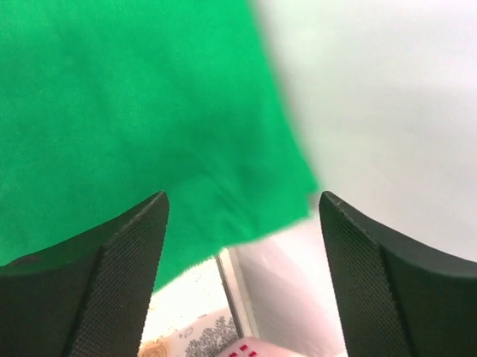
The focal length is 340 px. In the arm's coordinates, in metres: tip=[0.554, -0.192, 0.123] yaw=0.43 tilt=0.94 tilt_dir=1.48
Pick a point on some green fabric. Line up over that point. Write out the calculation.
Green fabric: at (122, 85)
Where the gripper would land: (177, 176)
Gap right in the image ≈ -0.030 m
Gap up in the image ≈ 0.054 m
Image right, in the arm's axes = (cos(yaw), sin(yaw)) = (cos(0.43), sin(0.43)) = (0.909, 0.417)
Image up, in the arm's axes = (-sin(yaw), cos(yaw)) = (-0.417, 0.909)
Move = gap right × image right + gap up × image up = -0.030 × (0.909, 0.417) + 0.054 × (-0.417, 0.909) = (-0.050, 0.037) m
Target = tip + move = (0.554, -0.192) + (-0.050, 0.037) = (0.504, -0.155) m
Distance to move = √((-0.050)² + 0.037²) = 0.062 m
Lined up already (within 0.02 m)? 0.062 ≥ 0.02, so no
